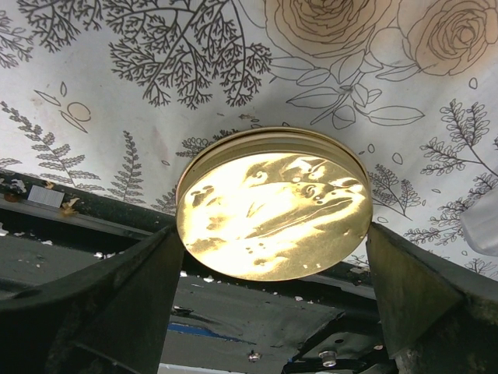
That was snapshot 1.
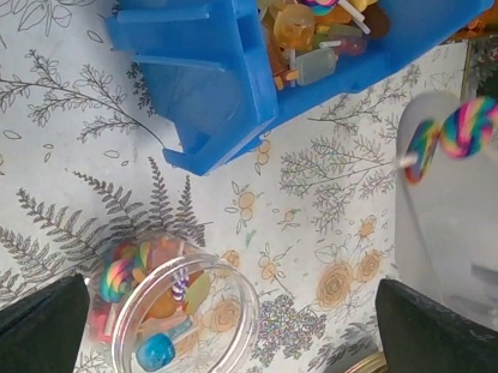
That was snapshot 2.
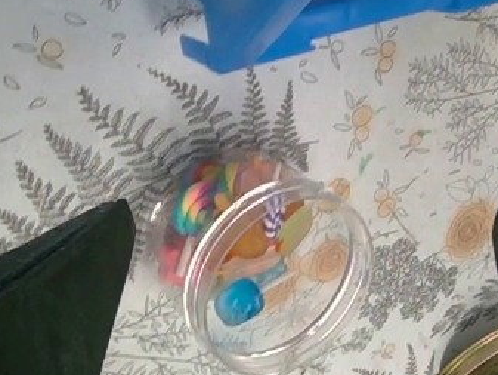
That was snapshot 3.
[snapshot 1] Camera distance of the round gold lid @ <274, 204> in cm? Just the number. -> 12.6
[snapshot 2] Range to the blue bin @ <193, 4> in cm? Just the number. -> 18.8
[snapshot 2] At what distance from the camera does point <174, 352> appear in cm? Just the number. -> 30.2
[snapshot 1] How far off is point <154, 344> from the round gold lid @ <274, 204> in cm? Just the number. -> 6.4
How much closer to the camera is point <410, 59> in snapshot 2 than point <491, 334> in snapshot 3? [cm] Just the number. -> 12.5
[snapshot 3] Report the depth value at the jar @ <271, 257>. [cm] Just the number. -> 30.1
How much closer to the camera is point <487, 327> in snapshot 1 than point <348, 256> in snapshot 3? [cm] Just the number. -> 30.0
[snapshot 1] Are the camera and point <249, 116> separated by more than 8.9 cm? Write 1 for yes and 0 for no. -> 1
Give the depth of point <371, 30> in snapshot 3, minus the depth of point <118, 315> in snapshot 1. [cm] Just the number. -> 21.8
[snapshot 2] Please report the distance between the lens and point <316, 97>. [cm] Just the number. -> 28.3
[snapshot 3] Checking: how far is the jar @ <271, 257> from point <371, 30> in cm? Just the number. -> 12.2
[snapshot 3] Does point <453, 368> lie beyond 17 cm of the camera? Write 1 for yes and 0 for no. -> 1
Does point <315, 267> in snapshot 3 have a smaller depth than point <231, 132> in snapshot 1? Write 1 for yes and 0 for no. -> 0
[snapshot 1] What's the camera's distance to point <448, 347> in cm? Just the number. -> 7.4
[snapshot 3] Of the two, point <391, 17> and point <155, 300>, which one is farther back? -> point <155, 300>
